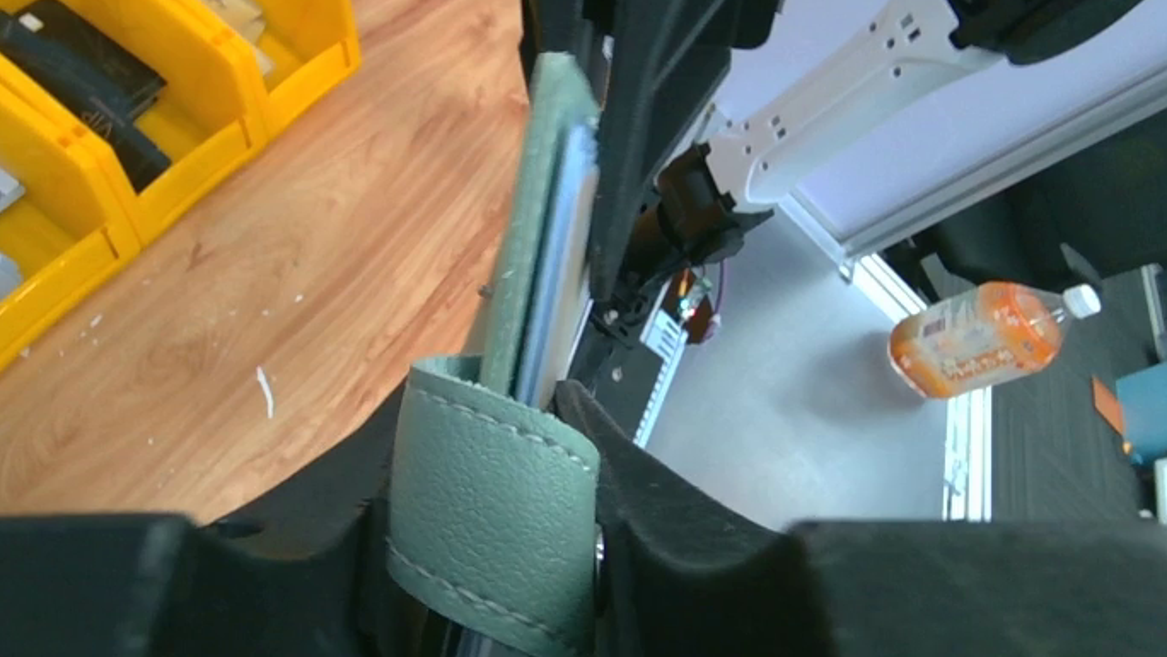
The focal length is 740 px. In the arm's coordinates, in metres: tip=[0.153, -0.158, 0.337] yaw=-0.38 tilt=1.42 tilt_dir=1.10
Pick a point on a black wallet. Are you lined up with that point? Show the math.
Black wallet: pixel (79, 65)
Spot straight below the gripper: (200, 582)
Offset right in the image ≈ -0.140 m
Offset up in the image ≈ 0.286 m
Image right, in the arm's axes = (cos(yaw), sin(yaw)) = (cos(-0.38), sin(-0.38)) = (0.929, -0.371)
Image up, in the arm's axes = (-sin(yaw), cos(yaw)) = (0.371, 0.929)
Move = offset right * image right + offset up * image up = -0.140 * (0.929, -0.371) + 0.286 * (0.371, 0.929) = (-0.024, 0.318) m
Target = tip + move = (0.153, -0.158) + (-0.024, 0.318) = (0.129, 0.160) m
Length of the move = sqrt((-0.024)^2 + 0.318^2) = 0.319 m
Lined up (within 0.02 m)? 0.319 >= 0.02, so no
